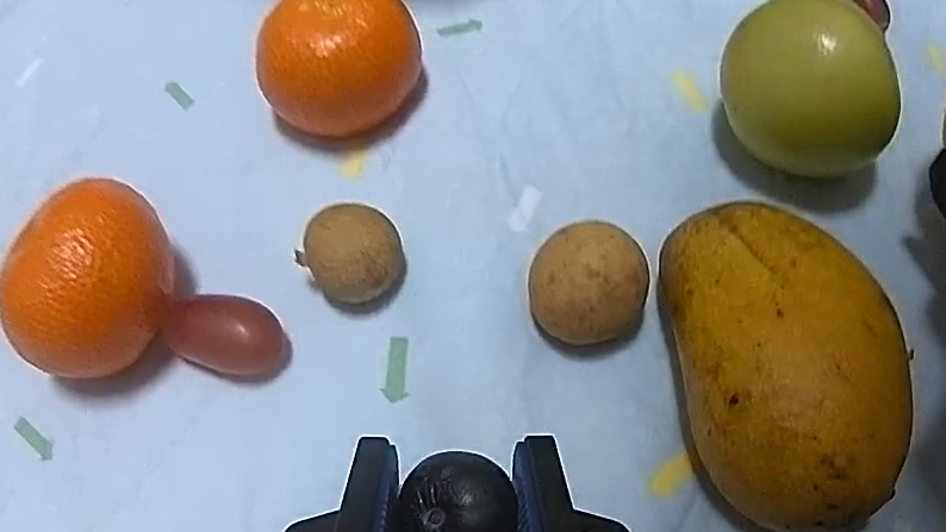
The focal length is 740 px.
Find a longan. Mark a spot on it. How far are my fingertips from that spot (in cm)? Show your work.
Where the fingertips would meet: at (452, 464), depth ≈ 13.1 cm
Longan: at (589, 287), depth ≈ 14.6 cm
Forward = object depth - fingertip depth = 14.6 - 13.1 = 1.5 cm
Right of the fingertips ≈ 2.7 cm
Down from the fingertips ≈ -3.2 cm
Distance = sqrt(forward^2 + right^2 + down^2) = sqrt(1.5^2 + 2.7^2 + (-3.2)^2) = 4.4 cm
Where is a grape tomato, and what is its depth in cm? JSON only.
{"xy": [225, 335], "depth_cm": 15.4}
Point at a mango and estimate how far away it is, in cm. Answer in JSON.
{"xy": [791, 370], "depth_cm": 11.9}
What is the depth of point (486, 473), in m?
0.115
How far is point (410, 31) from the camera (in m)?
0.184
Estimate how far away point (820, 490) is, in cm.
11.2
